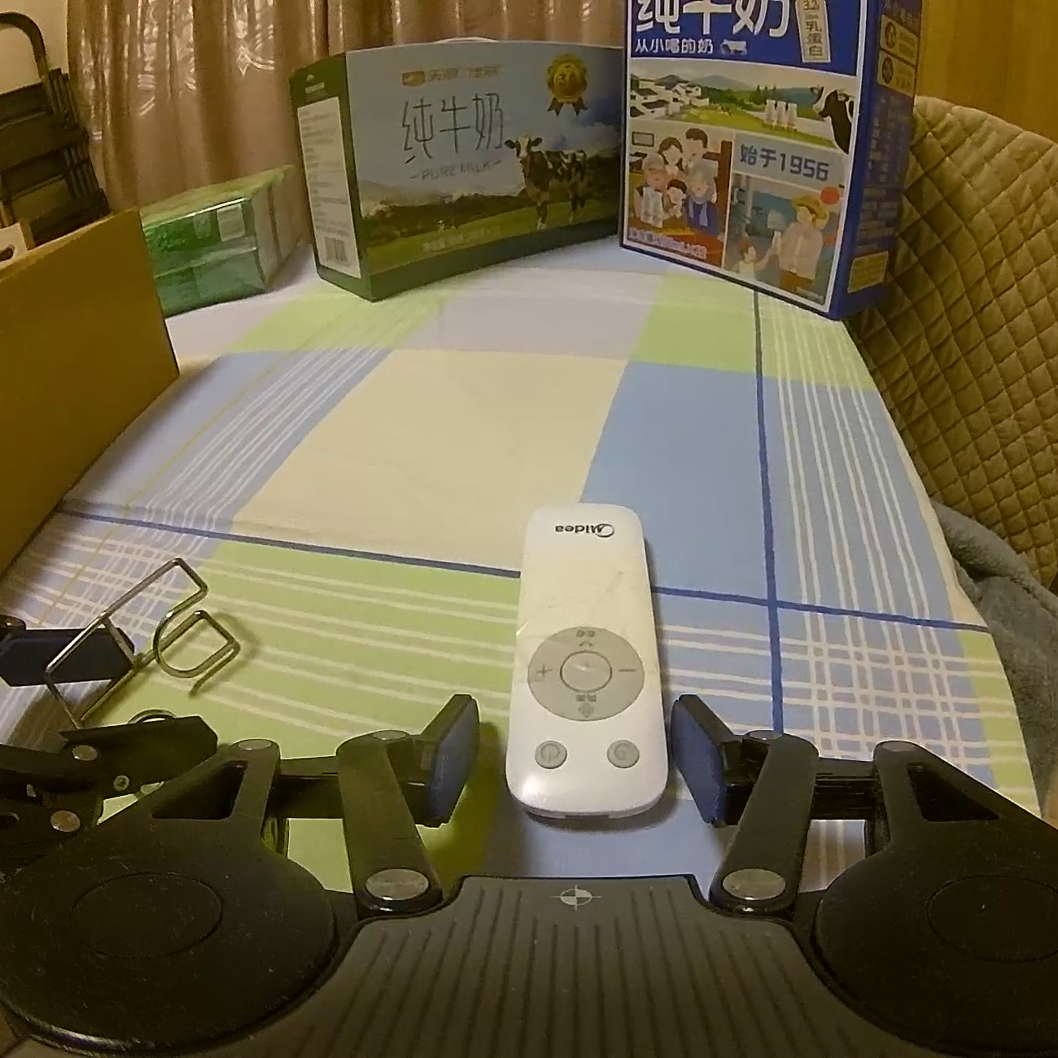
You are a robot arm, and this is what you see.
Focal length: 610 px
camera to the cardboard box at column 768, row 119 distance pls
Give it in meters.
0.334 meters
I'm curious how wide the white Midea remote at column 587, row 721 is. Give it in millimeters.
41 millimeters
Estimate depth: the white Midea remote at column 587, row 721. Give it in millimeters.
156 millimeters
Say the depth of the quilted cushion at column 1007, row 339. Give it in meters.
0.451 meters
